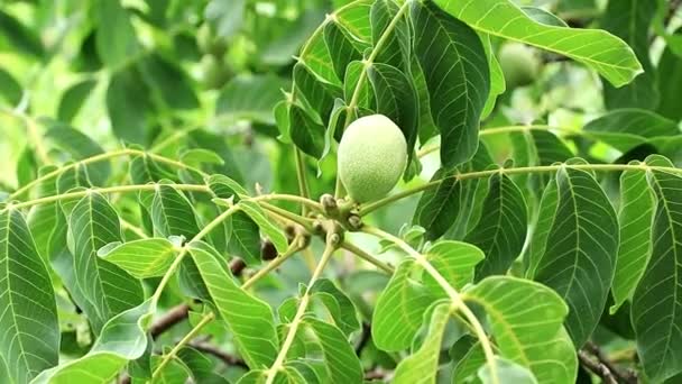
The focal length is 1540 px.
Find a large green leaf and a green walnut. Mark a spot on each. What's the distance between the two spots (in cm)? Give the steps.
Large green leaf: pixel (581, 250), depth: about 82.6 cm
Green walnut: pixel (371, 157), depth: about 81.5 cm
Offset in the image plane: about 12.3 cm
Depth offset = 82.6 - 81.5 = 1.1 cm
Total distance = sqrt(offset in the image plane^2 + depth offset^2) = sqrt(12.3^2 + 1.1^2) = 12.3 cm
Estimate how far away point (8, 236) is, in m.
0.85
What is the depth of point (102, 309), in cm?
84.5
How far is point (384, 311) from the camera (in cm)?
77.5
